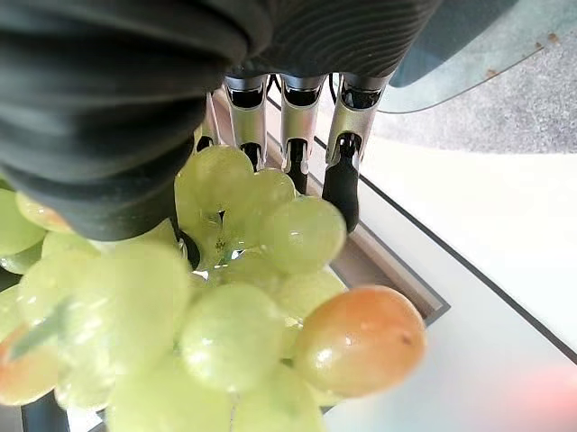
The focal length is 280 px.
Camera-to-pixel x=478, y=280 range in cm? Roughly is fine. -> Looking through the camera, pixel x=478, y=280 is about 120 centimeters away.
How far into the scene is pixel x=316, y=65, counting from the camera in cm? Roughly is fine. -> The camera sees pixel x=316, y=65 at a depth of 8 centimeters.
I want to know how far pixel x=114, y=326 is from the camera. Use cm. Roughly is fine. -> In this image, the depth of pixel x=114, y=326 is roughly 6 centimeters.
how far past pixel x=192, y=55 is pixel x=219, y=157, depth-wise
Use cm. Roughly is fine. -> Subtracting the depth of pixel x=192, y=55 from that of pixel x=219, y=157 gives 5 centimeters.
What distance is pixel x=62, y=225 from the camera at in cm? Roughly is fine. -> The distance between the lens and pixel x=62, y=225 is 8 centimeters.
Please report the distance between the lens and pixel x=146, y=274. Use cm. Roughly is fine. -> The distance between the lens and pixel x=146, y=274 is 7 centimeters.
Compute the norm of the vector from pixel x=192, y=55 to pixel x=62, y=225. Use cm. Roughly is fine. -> Measured point to point, pixel x=192, y=55 and pixel x=62, y=225 are 6 centimeters apart.
